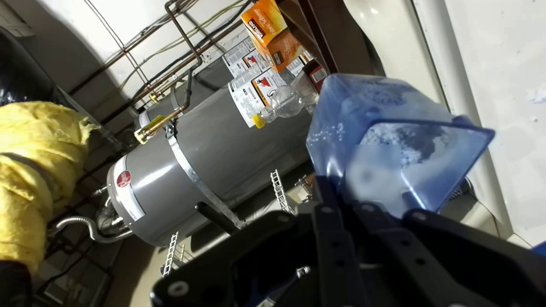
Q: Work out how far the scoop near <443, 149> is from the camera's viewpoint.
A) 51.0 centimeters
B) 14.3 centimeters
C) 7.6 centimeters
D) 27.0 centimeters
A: B)
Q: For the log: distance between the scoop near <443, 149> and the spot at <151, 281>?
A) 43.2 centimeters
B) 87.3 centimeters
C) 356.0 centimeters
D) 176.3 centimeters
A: D)
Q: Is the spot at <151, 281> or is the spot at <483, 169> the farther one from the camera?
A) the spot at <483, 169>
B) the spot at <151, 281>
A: B)
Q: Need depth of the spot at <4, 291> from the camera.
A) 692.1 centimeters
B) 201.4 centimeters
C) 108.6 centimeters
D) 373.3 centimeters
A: C)
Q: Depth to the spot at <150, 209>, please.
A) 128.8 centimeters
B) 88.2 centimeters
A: A)
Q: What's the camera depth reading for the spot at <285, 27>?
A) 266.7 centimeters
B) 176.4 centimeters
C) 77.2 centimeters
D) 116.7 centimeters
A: C)
